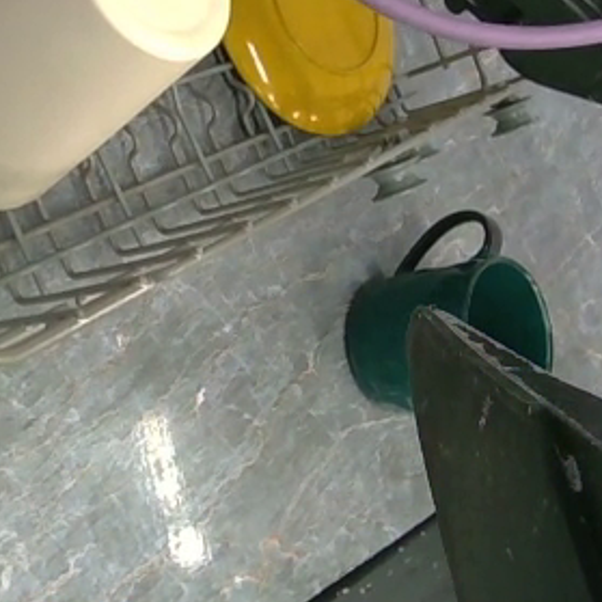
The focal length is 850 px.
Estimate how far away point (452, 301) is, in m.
0.45
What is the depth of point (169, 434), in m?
0.41
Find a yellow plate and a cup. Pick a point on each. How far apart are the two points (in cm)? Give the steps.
Yellow plate: pixel (309, 48), depth ≈ 47.5 cm
Cup: pixel (376, 359), depth ≈ 48.3 cm
Offset across the image ≈ 18.0 cm
Depth offset = 48.3 − 47.5 = 0.8 cm
Total distance = √(offset across the image² + depth offset²) = √(18.0² + 0.8²) = 18.0 cm
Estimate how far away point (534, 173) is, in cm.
67.3
